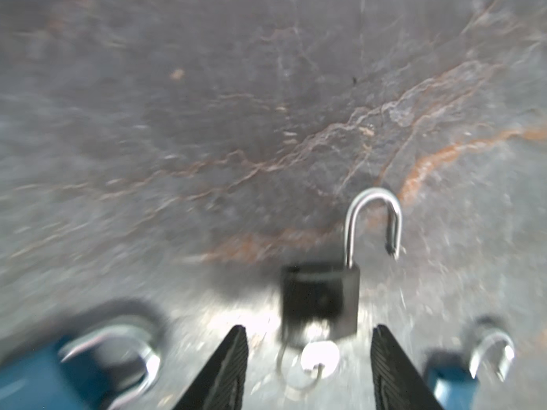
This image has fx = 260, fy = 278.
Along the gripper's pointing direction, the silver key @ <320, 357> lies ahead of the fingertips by 1.1 centimetres.
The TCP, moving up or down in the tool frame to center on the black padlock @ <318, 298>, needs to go 0.6 centimetres up.
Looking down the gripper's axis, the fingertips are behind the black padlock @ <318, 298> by 1.4 centimetres.
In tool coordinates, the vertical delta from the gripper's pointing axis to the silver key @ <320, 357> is 2.4 centimetres down.
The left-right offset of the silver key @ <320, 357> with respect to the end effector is 0.7 centimetres right.
